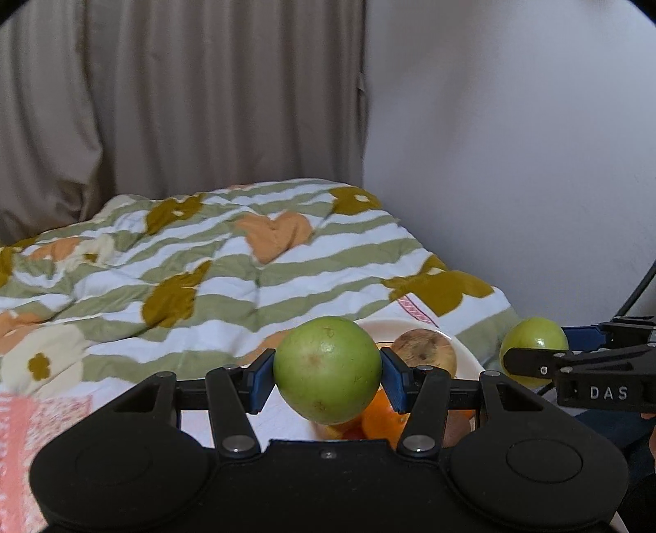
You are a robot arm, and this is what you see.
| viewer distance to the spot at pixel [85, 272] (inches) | 26 |
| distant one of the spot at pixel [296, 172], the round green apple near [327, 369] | spot at pixel [296, 172] |
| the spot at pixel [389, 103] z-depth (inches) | 40 |
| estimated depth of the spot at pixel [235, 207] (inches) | 38 |
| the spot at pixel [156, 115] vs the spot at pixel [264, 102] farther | spot at pixel [264, 102] |
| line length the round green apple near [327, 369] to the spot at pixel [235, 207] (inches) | 38 |
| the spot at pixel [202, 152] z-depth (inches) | 44 |
